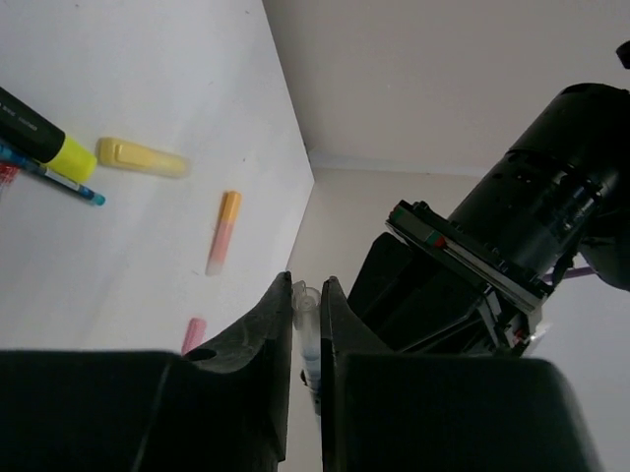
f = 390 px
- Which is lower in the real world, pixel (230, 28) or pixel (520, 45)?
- It's pixel (230, 28).
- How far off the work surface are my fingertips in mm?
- The tips are 233 millimetres up.
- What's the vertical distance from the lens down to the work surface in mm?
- The camera is at 272 millimetres.
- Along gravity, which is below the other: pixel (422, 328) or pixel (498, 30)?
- Pixel (422, 328) is lower.
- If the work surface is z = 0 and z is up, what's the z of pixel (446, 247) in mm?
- It's 283 millimetres up.
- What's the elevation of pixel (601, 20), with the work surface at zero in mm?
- Its height is 449 millimetres.
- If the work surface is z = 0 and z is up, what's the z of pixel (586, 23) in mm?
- Its height is 434 millimetres.
